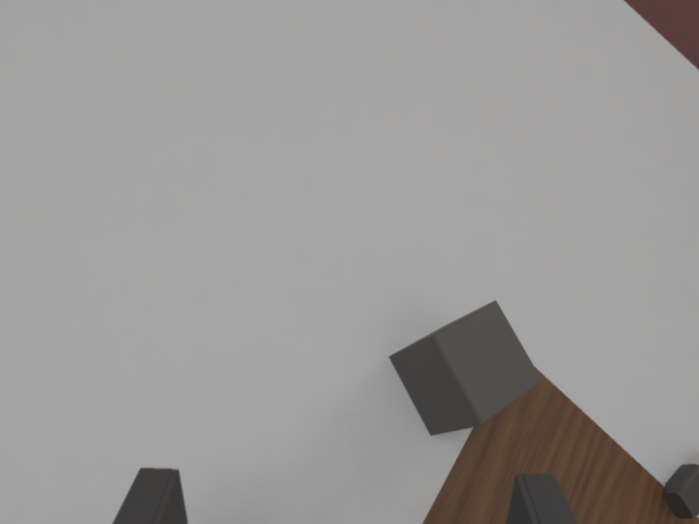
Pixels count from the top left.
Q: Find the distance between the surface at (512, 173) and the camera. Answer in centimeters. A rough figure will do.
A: 29
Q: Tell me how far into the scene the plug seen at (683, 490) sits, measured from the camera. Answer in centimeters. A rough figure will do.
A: 24
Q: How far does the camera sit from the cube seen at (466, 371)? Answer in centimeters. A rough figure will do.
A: 19
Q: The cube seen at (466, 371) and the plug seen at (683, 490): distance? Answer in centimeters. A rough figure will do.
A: 13
